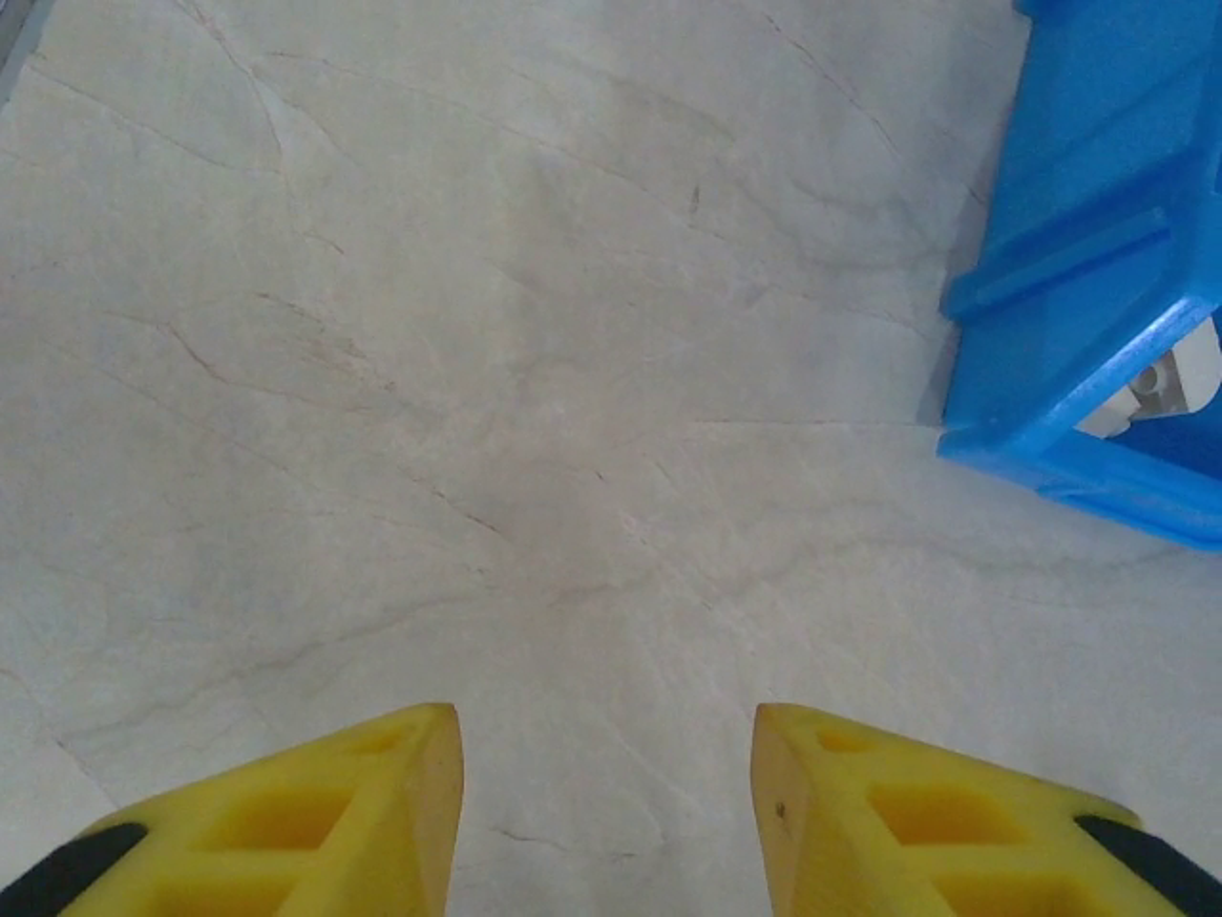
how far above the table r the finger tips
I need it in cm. about 16.4 centimetres
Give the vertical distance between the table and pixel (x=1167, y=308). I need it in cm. about 10.5 centimetres
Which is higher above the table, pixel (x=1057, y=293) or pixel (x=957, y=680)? pixel (x=1057, y=293)
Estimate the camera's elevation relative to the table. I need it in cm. about 25.8 centimetres
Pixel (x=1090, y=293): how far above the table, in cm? about 7.6 centimetres
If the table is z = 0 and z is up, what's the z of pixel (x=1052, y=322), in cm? about 6.1 centimetres
